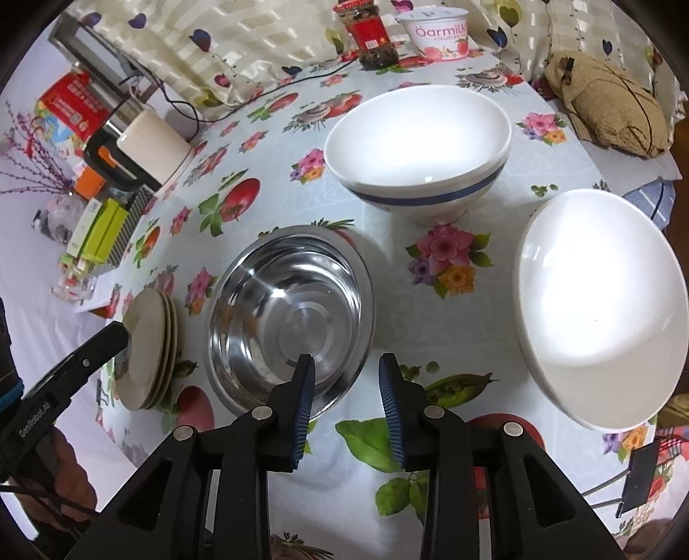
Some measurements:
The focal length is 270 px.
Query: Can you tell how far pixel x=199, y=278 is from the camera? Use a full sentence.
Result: The distance between the lens and pixel x=199, y=278 is 26.7 centimeters.
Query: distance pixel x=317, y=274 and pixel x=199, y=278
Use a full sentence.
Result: The segment joining pixel x=317, y=274 and pixel x=199, y=278 has a length of 16.7 centimeters.
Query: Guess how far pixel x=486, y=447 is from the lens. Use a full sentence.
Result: The distance from the camera to pixel x=486, y=447 is 6.2 centimeters.
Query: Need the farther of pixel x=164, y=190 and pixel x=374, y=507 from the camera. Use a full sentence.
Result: Of the two, pixel x=164, y=190 and pixel x=374, y=507, the farther is pixel x=164, y=190.
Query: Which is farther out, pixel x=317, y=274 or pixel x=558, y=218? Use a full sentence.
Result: Looking at pixel x=317, y=274 and pixel x=558, y=218, the one further back is pixel x=317, y=274.
